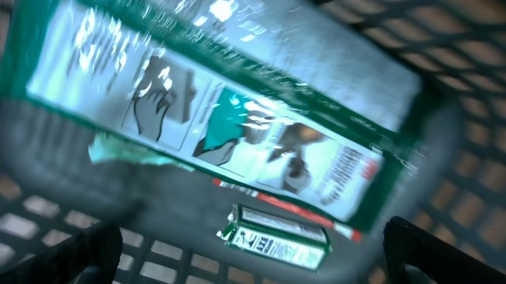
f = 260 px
How wide does the green packet near (274, 237) measure in metres?
about 0.037 m
Give me the longest visible dimension of the green packet near (274, 237). Measure in metres.
about 0.096 m
